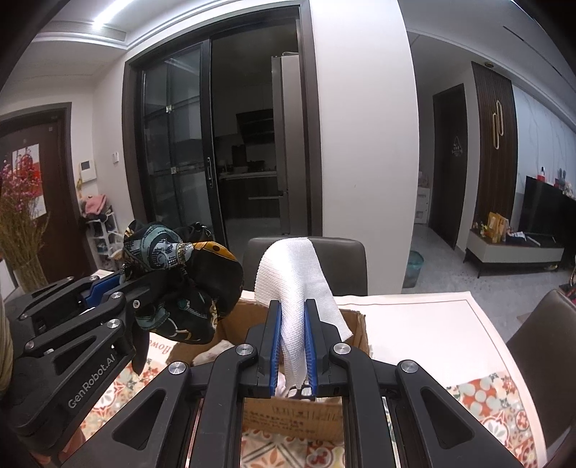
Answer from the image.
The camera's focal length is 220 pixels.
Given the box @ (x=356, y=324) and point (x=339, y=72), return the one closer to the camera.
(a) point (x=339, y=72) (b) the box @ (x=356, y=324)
(b) the box @ (x=356, y=324)
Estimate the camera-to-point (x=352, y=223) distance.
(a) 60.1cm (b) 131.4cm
(b) 131.4cm
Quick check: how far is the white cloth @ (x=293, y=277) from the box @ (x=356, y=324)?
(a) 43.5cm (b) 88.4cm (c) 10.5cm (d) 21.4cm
(d) 21.4cm
